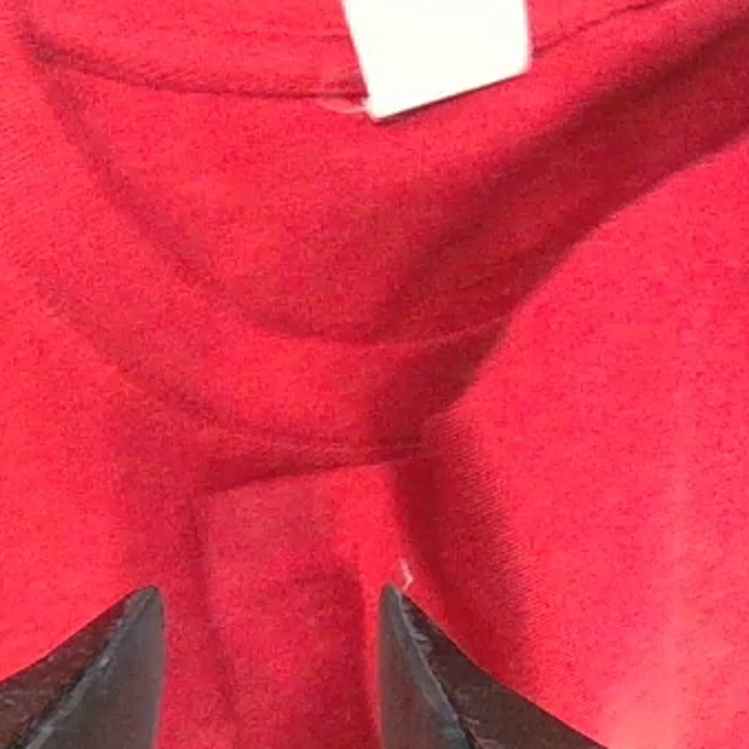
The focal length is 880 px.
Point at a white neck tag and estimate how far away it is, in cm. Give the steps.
Position in the image: (435, 36)
Endpoints: (358, 53), (527, 14)
Span in pixels = sqrt((527 - 358)^2 + (53 - 14)^2) = 173 px
Real span: about 2.9 cm
Distance from the camera = focal length * real span / span in pixels = 880 * 2.9 / 173 = 14.8 cm
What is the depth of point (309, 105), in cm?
14.4
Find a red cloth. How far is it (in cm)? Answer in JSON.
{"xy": [5, 302], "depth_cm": 14.8}
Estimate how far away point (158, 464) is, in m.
0.16
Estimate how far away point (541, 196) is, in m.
0.15
